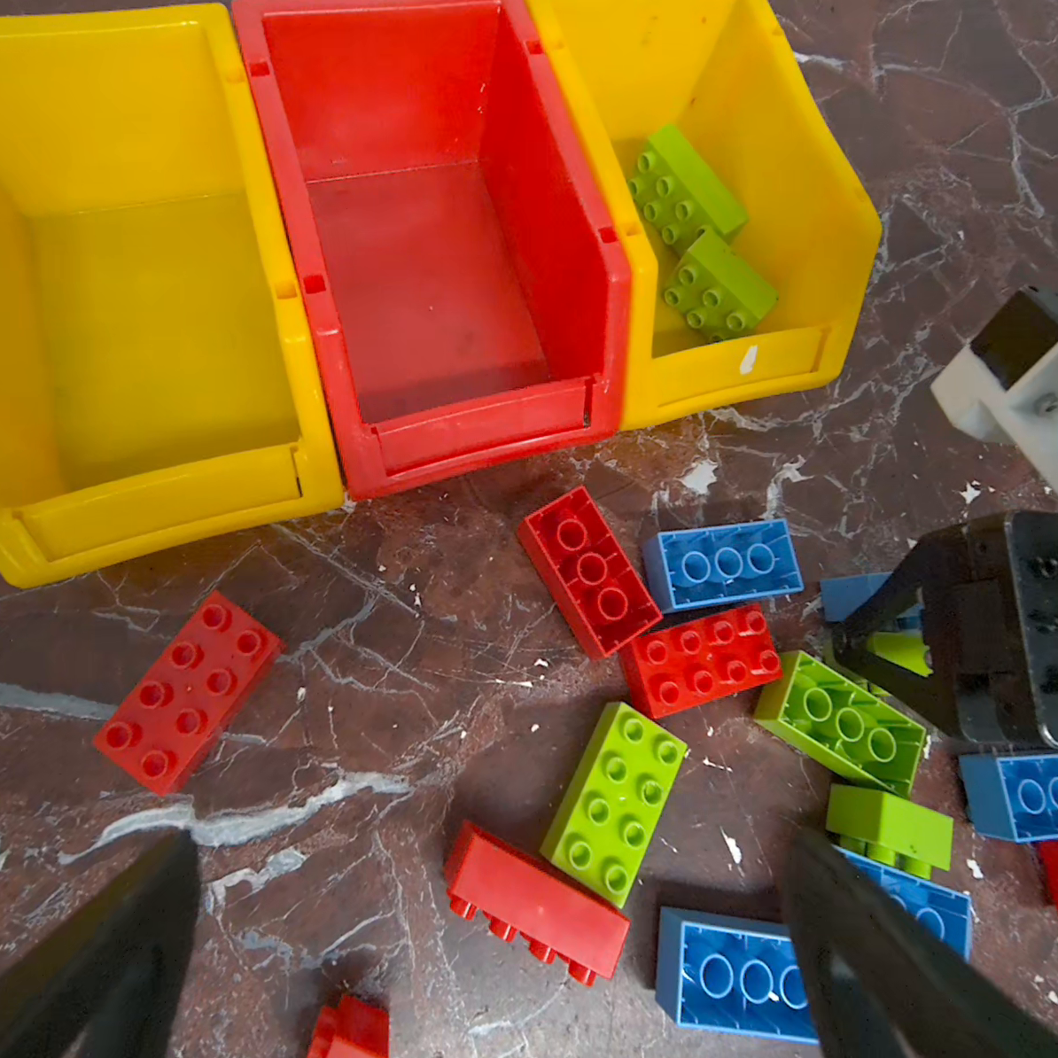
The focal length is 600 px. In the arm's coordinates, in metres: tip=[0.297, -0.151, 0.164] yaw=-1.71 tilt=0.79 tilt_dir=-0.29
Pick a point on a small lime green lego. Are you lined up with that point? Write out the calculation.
Small lime green lego: pixel (820, 711)
Where the gripper would land if lowered vertically: (421, 791)
Gap right in the image ≈ 0.171 m
Gap up in the image ≈ 0.028 m
Image right, in the arm's axes = (cos(yaw), sin(yaw)) = (cos(-1.71), sin(-1.71)) = (-0.139, -0.990)
Image up, in the arm's axes = (-sin(yaw), cos(yaw)) = (0.990, -0.139)
Move = gap right * image right + gap up * image up = 0.171 * (-0.139, -0.990) + 0.028 * (0.990, -0.139) = (0.004, -0.173) m
Target = tip + move = (0.297, -0.151) + (0.004, -0.173) = (0.301, -0.324) m
Length of the move = sqrt(0.004^2 + (-0.173)^2) = 0.173 m
Lined up (within 0.02 m)? 0.173 >= 0.02, so no
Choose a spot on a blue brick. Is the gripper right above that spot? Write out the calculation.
Blue brick: pixel (1044, 795)
Where the gripper would land if lowered vertically: (421, 791)
Gap right in the image ≈ 0.271 m
Gap up in the image ≈ -0.005 m
Image right, in the arm's axes = (cos(yaw), sin(yaw)) = (cos(-1.71), sin(-1.71)) = (-0.139, -0.990)
Image up, in the arm's axes = (-sin(yaw), cos(yaw)) = (0.990, -0.139)
Move = gap right * image right + gap up * image up = 0.271 * (-0.139, -0.990) + (-0.005) * (0.990, -0.139) = (-0.043, -0.268) m
Target = tip + move = (0.297, -0.151) + (-0.043, -0.268) = (0.254, -0.419) m
Length of the move = sqrt((-0.043)^2 + (-0.268)^2) = 0.271 m
Lined up (within 0.02 m)? 0.271 >= 0.02, so no
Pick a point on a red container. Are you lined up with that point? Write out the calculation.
Red container: pixel (459, 252)
Where the gripper would land if lowered vertically: (421, 791)
Gap right in the image ≈ 0.012 m
Gap up in the image ≈ 0.240 m
Image right, in the arm's axes = (cos(yaw), sin(yaw)) = (cos(-1.71), sin(-1.71)) = (-0.139, -0.990)
Image up, in the arm's axes = (-sin(yaw), cos(yaw)) = (0.990, -0.139)
Move = gap right * image right + gap up * image up = 0.012 * (-0.139, -0.990) + 0.240 * (0.990, -0.139) = (0.236, -0.045) m
Target = tip + move = (0.297, -0.151) + (0.236, -0.045) = (0.533, -0.196) m
Length of the move = sqrt(0.236^2 + (-0.045)^2) = 0.240 m
Lined up (within 0.02 m)? 0.240 >= 0.02, so no
